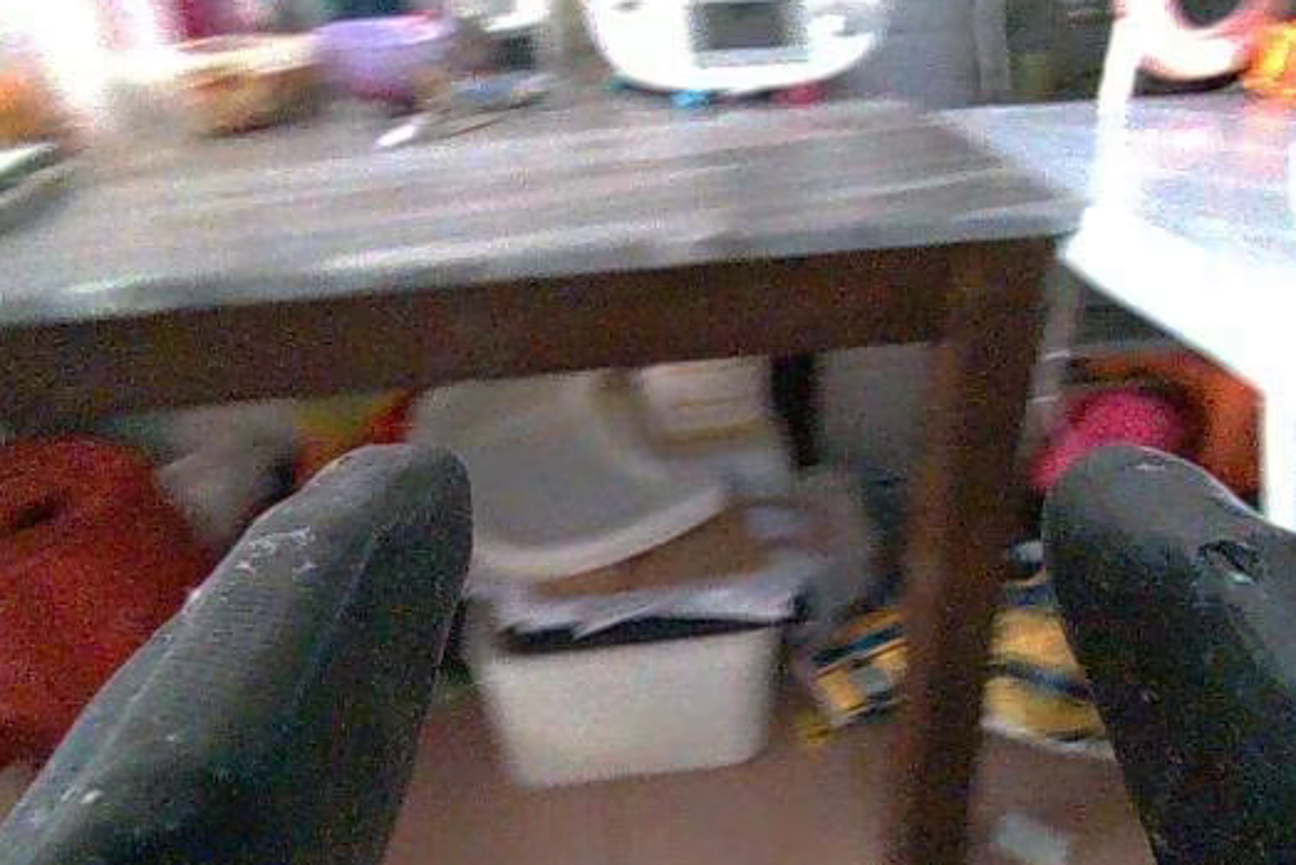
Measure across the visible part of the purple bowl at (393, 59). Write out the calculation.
True span ≈ 11.5 cm
Opposite edges: (320, 59), (444, 59)
Span in the image = 444 - 320 = 124 px
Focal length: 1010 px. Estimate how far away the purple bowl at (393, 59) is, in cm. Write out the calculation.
Distance from the camera = focal length * true span / span in the image = 1010 * 11.5 / 124 = 93.7 cm
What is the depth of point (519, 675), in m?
1.010
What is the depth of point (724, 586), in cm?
101.2
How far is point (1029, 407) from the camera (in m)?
0.693
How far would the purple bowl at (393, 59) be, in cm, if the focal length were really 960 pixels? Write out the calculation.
Distance from the camera = focal length * true span / span in the image = 960 * 11.5 / 124 = 89.0 cm
